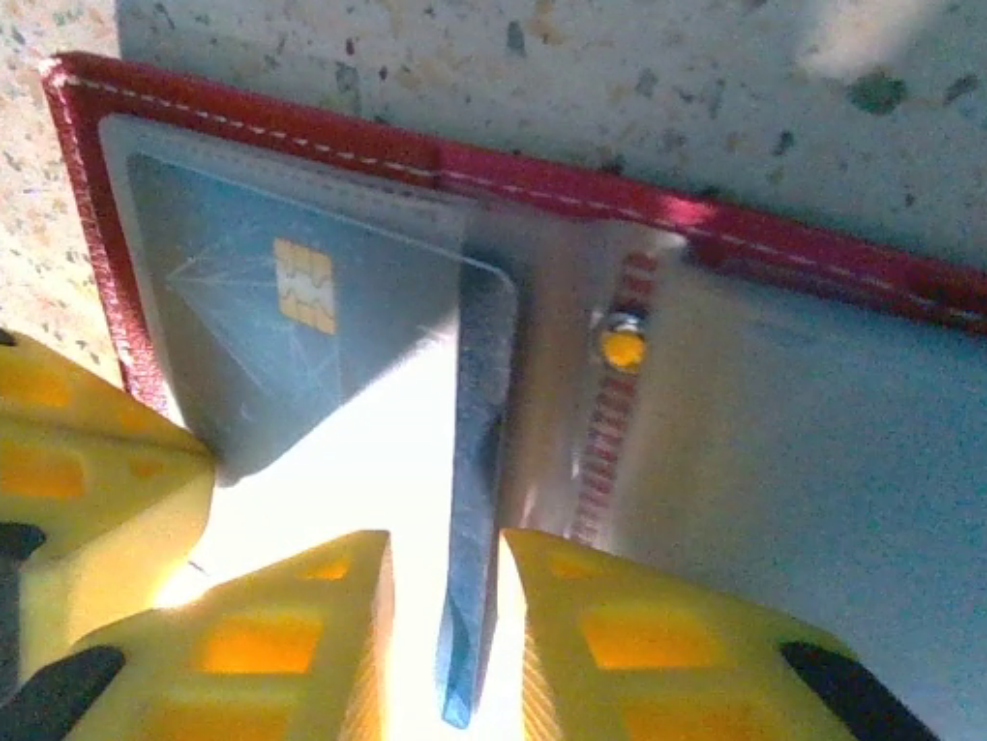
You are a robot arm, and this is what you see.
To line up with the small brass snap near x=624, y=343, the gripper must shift right.
